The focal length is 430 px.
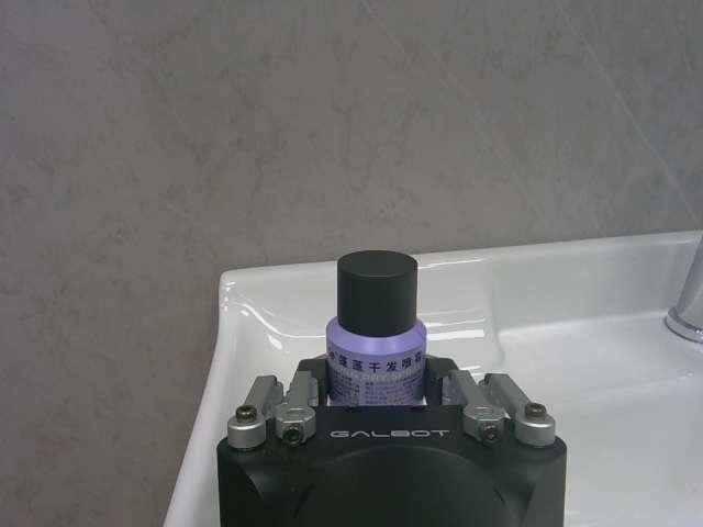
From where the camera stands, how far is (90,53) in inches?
10.58

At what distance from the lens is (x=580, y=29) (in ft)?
1.024

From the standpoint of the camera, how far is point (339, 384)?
7.24 inches

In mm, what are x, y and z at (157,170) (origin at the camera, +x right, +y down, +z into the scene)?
(-138, -68, 299)

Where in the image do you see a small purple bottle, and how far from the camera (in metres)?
(376, 356), 0.174 metres

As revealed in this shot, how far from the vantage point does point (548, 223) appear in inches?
14.26

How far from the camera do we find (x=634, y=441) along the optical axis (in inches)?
10.52

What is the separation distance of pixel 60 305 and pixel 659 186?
0.495 meters

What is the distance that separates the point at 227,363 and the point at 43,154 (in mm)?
189

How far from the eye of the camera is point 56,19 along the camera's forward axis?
26.0cm

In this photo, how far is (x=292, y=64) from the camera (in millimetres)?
290

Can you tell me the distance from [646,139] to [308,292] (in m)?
0.302

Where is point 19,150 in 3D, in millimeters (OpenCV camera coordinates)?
(-221, -78, 281)

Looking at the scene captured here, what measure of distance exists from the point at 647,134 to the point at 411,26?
0.215 meters

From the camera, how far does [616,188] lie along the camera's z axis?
362 mm
